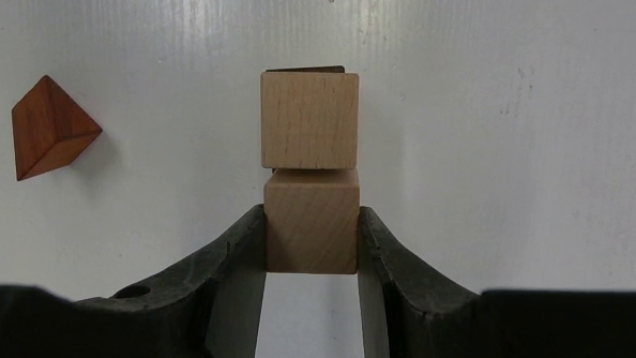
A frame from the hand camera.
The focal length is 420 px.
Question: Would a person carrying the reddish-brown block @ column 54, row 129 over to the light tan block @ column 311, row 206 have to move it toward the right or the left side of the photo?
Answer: right

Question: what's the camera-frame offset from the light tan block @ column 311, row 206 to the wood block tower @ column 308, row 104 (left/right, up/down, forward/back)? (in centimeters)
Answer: left by 0.0, up by 3.1 and back by 0.6

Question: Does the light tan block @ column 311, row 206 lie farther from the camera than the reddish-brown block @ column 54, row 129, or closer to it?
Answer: closer

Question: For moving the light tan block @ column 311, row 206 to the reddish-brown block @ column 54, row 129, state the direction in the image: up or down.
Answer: up

